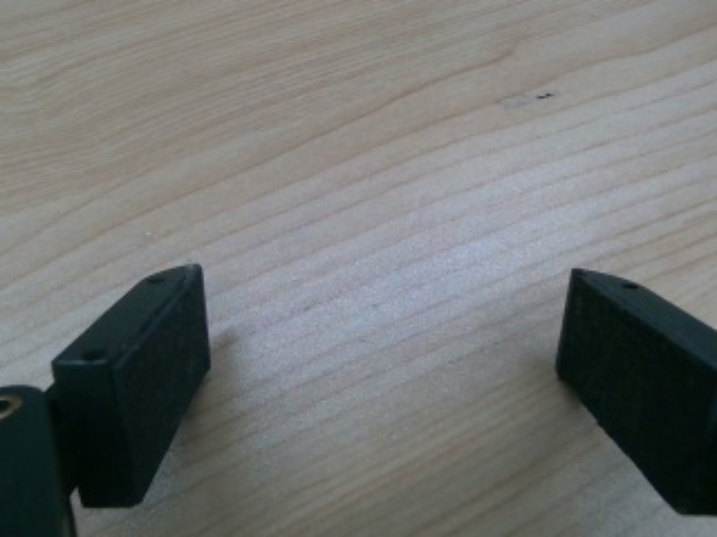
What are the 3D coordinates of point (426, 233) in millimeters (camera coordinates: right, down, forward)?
(17, -9, 125)

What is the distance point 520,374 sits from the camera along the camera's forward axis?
0.110 metres

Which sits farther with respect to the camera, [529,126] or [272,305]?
[529,126]

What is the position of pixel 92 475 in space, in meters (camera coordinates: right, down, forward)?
(-0.036, 0.028, 0.063)

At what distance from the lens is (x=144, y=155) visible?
13.2cm

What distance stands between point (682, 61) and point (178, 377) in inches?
6.91

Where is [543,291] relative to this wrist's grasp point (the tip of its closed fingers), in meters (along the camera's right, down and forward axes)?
(0.040, -0.002, 0.005)

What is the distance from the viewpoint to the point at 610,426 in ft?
0.270

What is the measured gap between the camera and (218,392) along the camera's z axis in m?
0.105

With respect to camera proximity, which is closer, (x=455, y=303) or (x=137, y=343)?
(x=137, y=343)

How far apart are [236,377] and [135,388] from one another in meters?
0.044

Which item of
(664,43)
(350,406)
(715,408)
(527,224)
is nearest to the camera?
(715,408)

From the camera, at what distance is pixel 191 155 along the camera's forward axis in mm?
133

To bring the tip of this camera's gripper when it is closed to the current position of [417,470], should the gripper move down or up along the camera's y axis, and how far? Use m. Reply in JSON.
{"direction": "down", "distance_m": 0.034}

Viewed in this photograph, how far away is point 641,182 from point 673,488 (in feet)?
0.299

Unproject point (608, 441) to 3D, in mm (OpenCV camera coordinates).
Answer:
(53, 37, 104)

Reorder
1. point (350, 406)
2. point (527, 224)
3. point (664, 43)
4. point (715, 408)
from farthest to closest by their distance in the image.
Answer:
point (664, 43) > point (527, 224) > point (350, 406) > point (715, 408)

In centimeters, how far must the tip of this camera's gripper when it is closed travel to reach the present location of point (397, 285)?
0.8

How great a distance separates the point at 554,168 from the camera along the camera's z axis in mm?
136

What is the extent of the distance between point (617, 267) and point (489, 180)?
0.127 ft

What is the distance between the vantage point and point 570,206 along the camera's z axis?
0.131m

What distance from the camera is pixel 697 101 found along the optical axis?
15.0cm

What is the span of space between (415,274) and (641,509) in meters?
0.066

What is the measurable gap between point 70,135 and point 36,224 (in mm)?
30

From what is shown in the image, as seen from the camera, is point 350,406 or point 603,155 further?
point 603,155

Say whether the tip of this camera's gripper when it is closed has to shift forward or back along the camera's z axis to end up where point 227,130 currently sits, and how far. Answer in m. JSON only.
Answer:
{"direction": "forward", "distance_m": 0.024}

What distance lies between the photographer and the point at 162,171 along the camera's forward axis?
0.130 m
